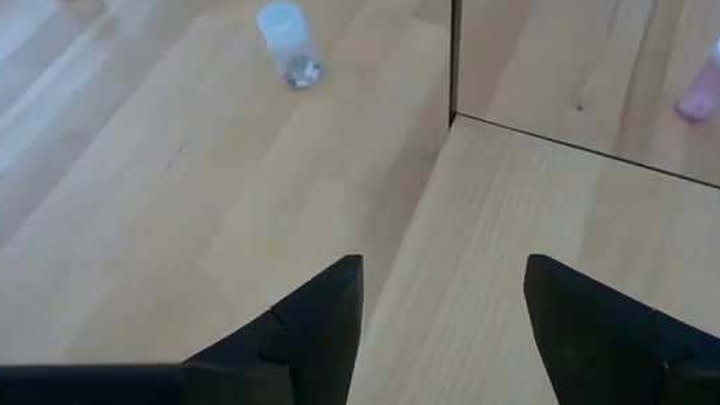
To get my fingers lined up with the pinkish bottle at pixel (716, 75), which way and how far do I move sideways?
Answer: 0.197 metres right
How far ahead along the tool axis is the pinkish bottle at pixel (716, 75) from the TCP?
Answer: 0.205 metres
